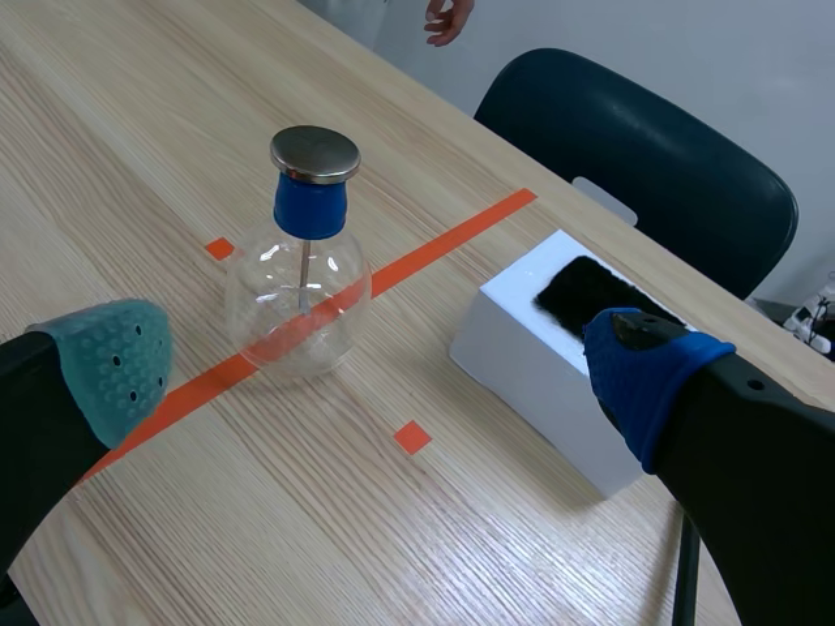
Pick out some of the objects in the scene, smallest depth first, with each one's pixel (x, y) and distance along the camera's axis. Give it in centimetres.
clear glass bottle: [298, 298]; 29.7 cm
white box: [504, 342]; 35.4 cm
dark plastic chair: [690, 189]; 65.0 cm

